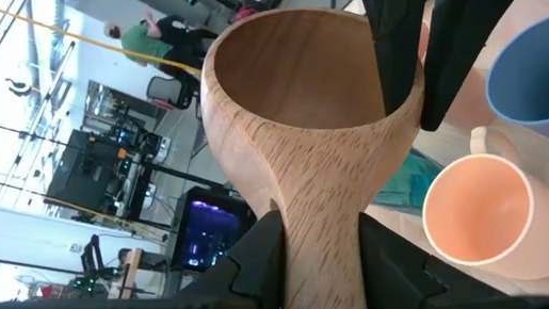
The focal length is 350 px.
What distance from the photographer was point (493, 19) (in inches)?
4.60

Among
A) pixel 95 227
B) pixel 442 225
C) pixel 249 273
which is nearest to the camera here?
pixel 249 273

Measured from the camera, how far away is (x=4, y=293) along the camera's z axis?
302.0cm

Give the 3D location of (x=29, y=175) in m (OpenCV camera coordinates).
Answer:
(-2.478, 0.212, 3.540)

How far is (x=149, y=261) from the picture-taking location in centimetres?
257.5

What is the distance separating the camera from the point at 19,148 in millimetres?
3563

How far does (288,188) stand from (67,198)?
3059mm

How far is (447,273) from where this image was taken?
64mm

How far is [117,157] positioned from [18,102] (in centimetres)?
192.4

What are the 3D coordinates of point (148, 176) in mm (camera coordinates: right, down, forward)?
(-1068, 188, 2965)

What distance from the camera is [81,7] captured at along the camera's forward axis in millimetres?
4607

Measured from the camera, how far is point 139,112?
5107 mm

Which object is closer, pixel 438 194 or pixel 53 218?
pixel 438 194

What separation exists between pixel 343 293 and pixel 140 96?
5268mm

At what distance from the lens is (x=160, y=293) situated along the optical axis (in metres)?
2.573

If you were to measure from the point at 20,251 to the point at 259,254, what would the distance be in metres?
3.860

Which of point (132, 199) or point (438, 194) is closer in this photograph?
point (438, 194)

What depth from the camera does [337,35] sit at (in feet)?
0.514

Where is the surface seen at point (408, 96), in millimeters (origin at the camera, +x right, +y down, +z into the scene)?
(49, -21, 125)

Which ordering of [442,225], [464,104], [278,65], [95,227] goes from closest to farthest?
[278,65], [442,225], [464,104], [95,227]

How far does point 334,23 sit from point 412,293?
0.411ft

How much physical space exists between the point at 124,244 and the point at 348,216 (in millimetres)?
3236

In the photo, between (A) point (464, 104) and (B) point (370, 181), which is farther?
(A) point (464, 104)
